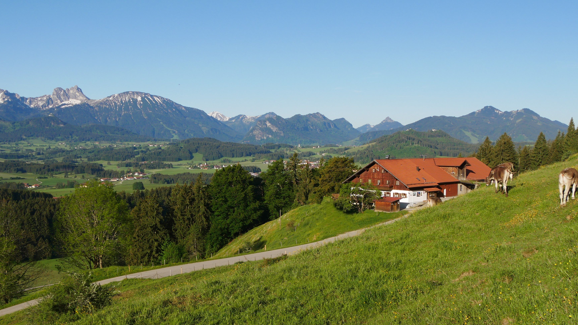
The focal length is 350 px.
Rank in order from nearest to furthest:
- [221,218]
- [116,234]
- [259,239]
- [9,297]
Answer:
[9,297] < [116,234] < [259,239] < [221,218]

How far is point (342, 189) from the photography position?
5109 cm

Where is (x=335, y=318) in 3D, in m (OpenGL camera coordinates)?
(1.33, -4.53, -10.13)

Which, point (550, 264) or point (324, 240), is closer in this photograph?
point (550, 264)

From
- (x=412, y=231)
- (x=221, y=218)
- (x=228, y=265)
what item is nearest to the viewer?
(x=412, y=231)

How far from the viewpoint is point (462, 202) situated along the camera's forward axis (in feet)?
89.5

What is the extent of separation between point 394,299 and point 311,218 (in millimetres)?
42456

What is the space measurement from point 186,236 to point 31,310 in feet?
174

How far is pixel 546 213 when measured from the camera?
18627 mm

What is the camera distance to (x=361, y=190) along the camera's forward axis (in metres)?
50.2

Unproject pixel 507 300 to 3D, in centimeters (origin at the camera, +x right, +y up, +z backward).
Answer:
(532, -339, -881)

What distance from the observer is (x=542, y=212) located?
19056mm

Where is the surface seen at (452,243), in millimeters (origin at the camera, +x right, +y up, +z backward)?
(8021, -4016, -17695)

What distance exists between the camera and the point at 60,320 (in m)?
12.1

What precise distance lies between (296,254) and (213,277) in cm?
574

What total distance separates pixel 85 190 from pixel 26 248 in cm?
4019

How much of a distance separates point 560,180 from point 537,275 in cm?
1150

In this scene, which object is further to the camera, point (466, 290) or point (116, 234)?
point (116, 234)

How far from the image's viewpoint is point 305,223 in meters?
52.9

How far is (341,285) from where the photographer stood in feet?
41.9

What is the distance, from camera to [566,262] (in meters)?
10.1

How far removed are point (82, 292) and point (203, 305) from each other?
590 cm

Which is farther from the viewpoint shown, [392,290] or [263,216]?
[263,216]
